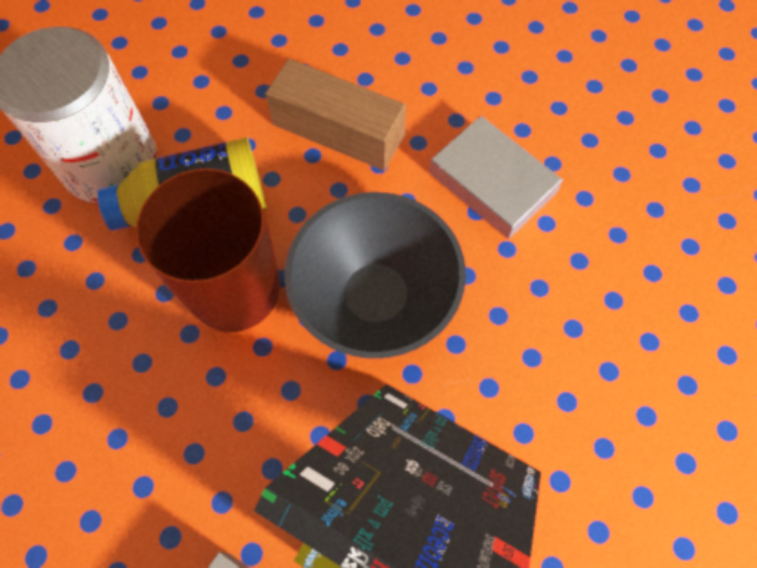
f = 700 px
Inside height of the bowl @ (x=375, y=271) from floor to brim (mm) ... 38
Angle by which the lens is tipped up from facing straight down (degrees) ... 22
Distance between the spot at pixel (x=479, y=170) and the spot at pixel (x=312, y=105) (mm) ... 130
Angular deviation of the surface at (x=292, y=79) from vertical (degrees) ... 90
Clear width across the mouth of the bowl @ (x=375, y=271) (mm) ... 110
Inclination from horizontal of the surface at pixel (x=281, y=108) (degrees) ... 89
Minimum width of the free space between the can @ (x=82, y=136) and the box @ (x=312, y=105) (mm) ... 91
